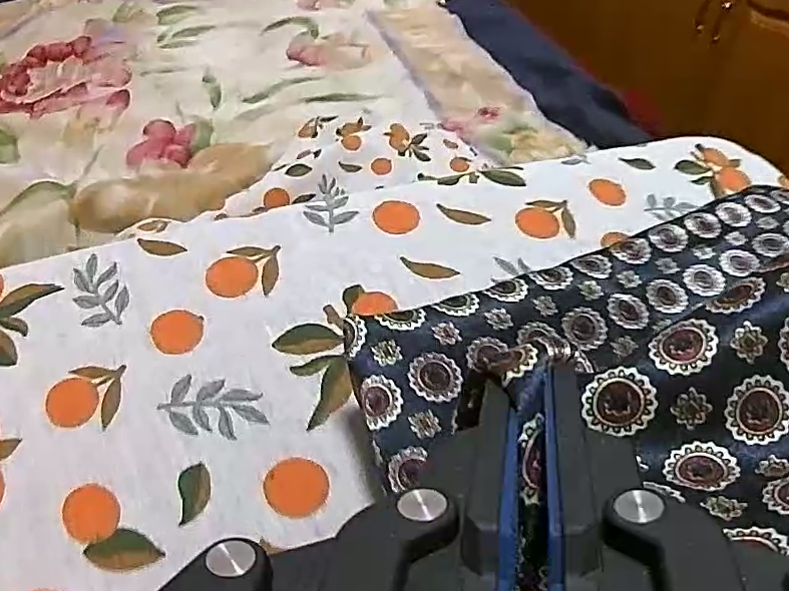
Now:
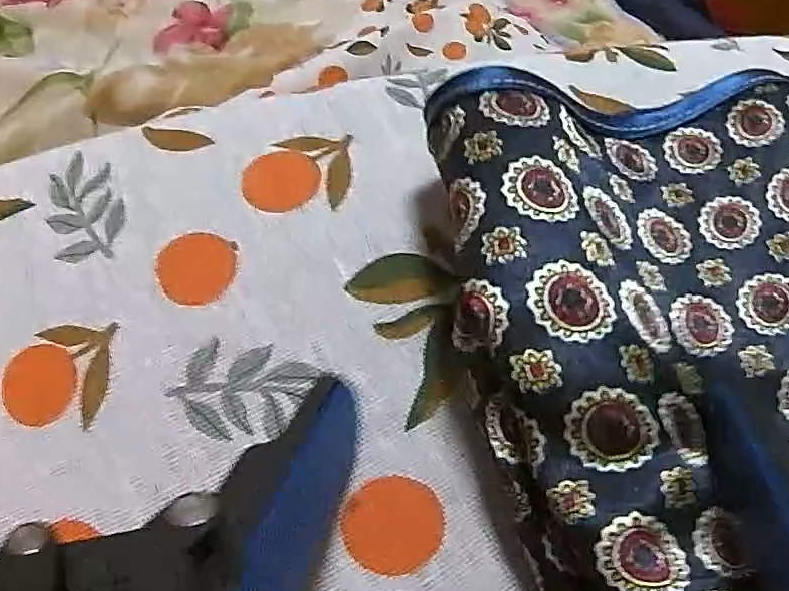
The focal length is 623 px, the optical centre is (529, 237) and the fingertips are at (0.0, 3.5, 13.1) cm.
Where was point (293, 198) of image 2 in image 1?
[239, 288]
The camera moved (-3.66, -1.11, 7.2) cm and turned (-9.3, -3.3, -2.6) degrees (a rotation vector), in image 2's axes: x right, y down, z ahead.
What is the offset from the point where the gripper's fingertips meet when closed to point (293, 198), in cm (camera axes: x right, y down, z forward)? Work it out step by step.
Same point in image 1: (239, 288)
Lens distortion: too large to triangulate
Estimated depth ≈ 14.5 cm
Right of the camera ≈ -5.8 cm
Down from the camera ≈ -1.0 cm
Offset = (right, down, depth) − fingertips = (-5.8, -1.0, 14.5) − (0.0, 3.5, 13.1) = (-5.8, -4.5, 1.4) cm
Is that point where the fingertips would close? no
